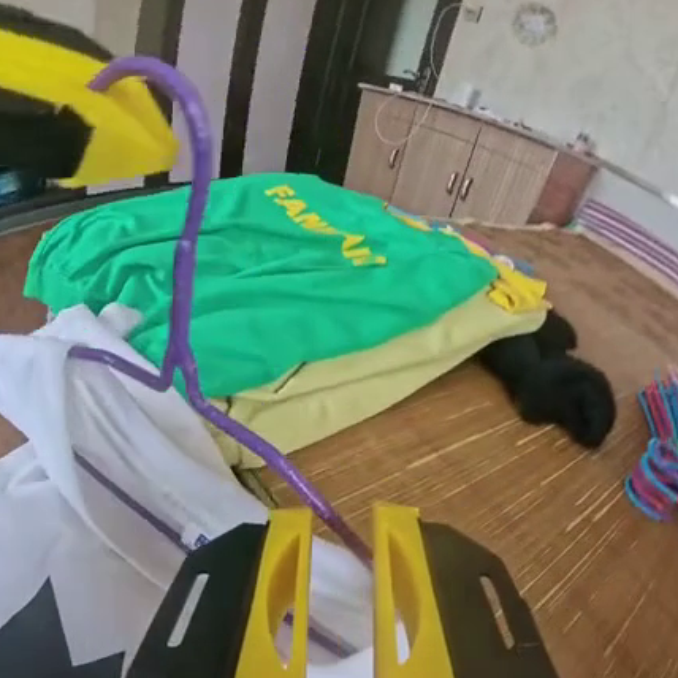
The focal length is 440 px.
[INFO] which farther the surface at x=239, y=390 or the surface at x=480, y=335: the surface at x=480, y=335
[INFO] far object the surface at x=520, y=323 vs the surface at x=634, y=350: the surface at x=634, y=350
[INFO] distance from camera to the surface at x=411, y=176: 102.7 in
